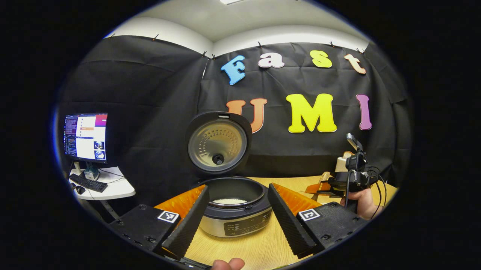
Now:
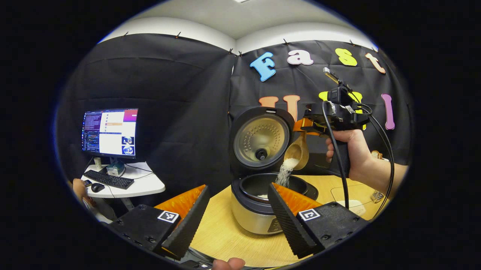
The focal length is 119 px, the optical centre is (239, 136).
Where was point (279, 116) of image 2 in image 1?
[233, 121]
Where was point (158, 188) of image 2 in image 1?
[129, 192]
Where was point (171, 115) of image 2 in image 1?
[141, 119]
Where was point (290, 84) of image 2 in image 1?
[258, 88]
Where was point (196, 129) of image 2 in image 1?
[164, 133]
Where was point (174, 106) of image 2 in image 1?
[144, 110]
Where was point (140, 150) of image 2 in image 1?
[110, 154]
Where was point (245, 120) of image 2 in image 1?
[198, 125]
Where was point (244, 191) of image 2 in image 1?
hidden
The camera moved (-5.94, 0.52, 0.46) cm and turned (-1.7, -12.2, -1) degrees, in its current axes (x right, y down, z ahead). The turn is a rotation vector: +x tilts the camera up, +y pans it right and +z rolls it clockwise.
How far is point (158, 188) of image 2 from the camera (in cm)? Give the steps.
In image 1: (129, 192)
Lens distortion: too large to triangulate
Depth ≈ 35.4 cm
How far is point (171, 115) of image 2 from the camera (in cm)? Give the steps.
In image 1: (141, 119)
Lens distortion: too large to triangulate
Depth ≈ 74.6 cm
